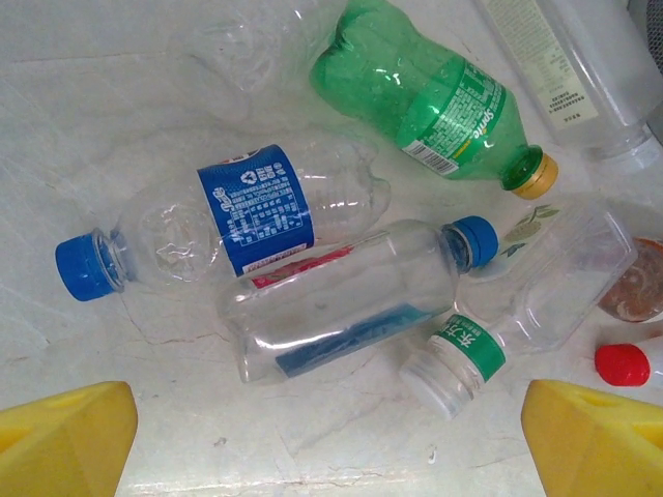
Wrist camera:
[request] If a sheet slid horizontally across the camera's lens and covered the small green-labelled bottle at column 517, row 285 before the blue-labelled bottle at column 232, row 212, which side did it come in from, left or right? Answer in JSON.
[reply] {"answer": "right"}
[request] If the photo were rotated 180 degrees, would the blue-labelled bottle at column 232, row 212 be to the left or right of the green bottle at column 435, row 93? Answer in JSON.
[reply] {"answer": "right"}
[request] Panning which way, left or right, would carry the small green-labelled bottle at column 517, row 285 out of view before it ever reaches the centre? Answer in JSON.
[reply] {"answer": "left"}
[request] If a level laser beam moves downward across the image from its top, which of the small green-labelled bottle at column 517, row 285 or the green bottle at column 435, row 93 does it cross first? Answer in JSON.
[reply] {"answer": "the green bottle"}
